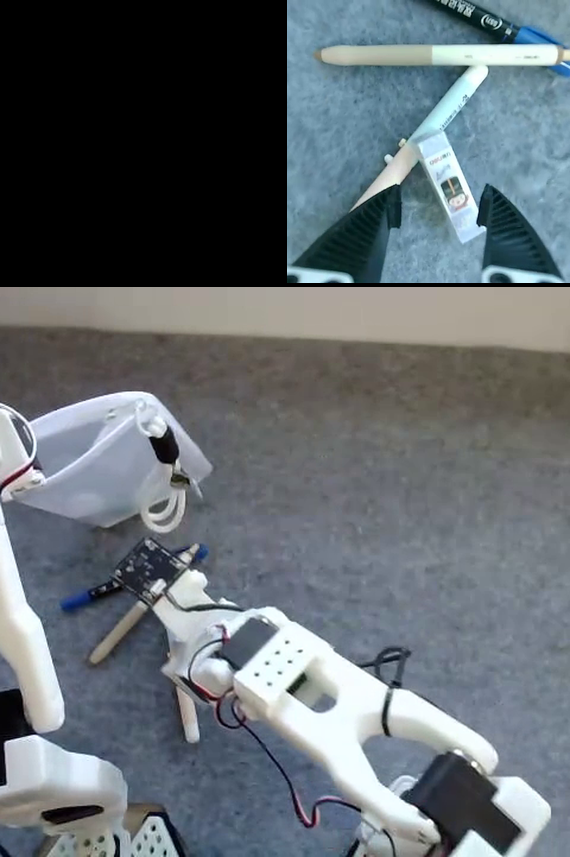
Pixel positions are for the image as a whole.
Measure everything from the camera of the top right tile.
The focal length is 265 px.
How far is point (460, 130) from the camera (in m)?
0.157
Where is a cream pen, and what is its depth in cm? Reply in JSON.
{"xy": [429, 127], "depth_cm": 14.7}
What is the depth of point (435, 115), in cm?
14.8
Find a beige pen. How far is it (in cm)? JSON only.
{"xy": [438, 55], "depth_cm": 14.4}
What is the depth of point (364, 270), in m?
0.080
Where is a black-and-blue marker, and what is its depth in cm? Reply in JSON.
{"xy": [509, 24], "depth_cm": 14.8}
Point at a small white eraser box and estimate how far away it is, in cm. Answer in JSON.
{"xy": [453, 194], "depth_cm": 14.0}
